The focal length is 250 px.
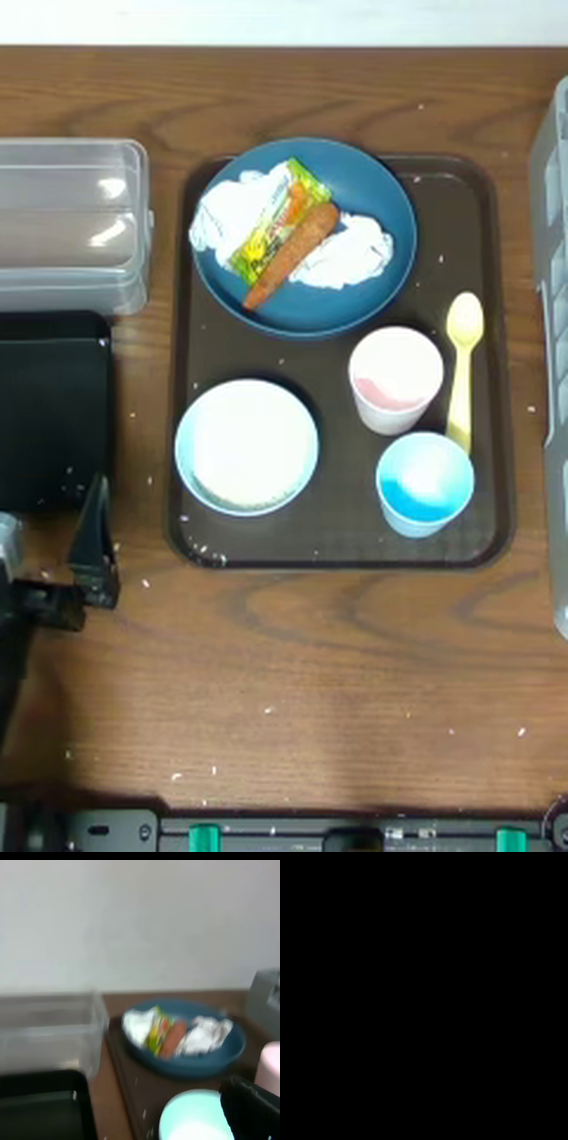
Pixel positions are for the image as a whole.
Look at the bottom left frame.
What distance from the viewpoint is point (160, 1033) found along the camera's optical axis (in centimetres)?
44.7

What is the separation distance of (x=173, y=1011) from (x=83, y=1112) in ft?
0.929

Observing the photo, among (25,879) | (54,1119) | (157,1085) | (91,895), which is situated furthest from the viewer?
(91,895)

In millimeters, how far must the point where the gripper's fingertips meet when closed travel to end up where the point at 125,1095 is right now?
271

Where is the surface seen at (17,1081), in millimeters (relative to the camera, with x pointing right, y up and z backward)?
(-163, -109, -316)

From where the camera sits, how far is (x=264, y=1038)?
1.728ft

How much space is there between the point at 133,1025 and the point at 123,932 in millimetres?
253

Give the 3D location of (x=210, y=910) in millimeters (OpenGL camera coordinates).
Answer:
(168, 215, -637)

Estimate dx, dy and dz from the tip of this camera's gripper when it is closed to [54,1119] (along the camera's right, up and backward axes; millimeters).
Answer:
(-92, -114, -205)

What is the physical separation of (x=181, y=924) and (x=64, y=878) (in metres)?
0.292

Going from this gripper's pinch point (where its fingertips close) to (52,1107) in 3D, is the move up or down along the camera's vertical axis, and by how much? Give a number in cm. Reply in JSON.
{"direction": "down", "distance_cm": 10.6}

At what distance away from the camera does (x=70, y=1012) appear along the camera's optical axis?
433 mm

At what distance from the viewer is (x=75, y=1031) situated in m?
0.324

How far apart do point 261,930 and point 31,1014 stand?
60.8cm

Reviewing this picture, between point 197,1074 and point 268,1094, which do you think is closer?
point 268,1094

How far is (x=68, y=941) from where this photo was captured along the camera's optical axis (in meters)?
0.567

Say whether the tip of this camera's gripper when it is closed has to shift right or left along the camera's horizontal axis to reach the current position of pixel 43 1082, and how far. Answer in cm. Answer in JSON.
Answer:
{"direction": "left", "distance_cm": 11.5}

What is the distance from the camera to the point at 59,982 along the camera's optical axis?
0.604m

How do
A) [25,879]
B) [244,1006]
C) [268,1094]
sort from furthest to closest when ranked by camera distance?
[244,1006], [25,879], [268,1094]

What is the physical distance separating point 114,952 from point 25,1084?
15.02 inches

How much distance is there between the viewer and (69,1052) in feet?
1.104

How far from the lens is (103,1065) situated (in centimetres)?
40.0

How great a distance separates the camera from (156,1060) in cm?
37.3

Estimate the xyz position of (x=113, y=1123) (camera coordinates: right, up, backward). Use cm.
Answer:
(-3.3, -15.3, -31.0)

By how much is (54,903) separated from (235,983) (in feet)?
1.732

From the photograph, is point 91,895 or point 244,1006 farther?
point 244,1006
